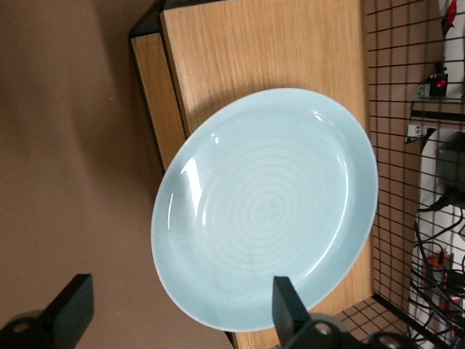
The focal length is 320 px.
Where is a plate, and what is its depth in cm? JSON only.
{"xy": [263, 208], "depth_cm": 23.5}
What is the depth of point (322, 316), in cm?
23.2
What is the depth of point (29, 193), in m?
0.331
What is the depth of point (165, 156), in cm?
36.7
